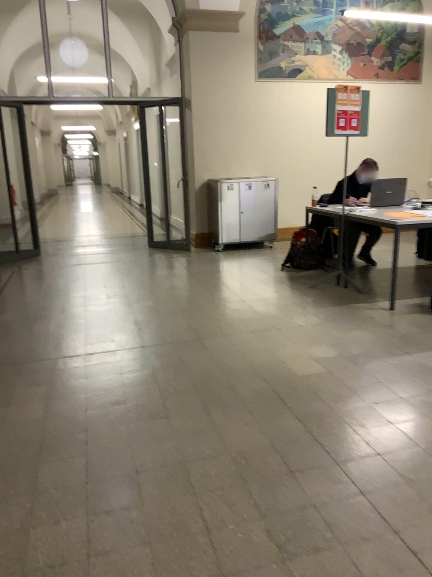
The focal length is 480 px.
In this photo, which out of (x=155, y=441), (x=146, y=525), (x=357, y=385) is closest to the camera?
(x=146, y=525)

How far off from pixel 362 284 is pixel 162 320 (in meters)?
2.05

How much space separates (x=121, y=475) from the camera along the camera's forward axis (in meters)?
1.94

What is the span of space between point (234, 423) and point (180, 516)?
0.65 m

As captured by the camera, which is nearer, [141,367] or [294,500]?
[294,500]

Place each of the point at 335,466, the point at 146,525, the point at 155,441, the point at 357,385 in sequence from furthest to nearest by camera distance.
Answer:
the point at 357,385
the point at 155,441
the point at 335,466
the point at 146,525

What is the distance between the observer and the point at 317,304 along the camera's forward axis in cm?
412

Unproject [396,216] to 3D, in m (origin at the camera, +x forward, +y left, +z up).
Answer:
(4.08, -1.54, 0.56)

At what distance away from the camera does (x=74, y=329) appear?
369 cm

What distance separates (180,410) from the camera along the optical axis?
2443 mm

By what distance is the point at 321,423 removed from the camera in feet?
7.46

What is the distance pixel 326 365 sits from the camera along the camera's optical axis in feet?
9.62

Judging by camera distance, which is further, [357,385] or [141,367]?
[141,367]

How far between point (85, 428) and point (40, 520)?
2.00 feet

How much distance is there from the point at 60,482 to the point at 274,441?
914 millimetres

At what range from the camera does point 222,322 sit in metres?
3.75

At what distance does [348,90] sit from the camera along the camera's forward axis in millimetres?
4305

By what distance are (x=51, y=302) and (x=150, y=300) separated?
0.91 m

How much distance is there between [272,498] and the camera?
1783 mm

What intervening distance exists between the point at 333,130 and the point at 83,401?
314 centimetres

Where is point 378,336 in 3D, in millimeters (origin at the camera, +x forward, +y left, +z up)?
(3398, -1154, -380)

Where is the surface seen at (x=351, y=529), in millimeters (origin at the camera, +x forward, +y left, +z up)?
(1617, -458, -833)
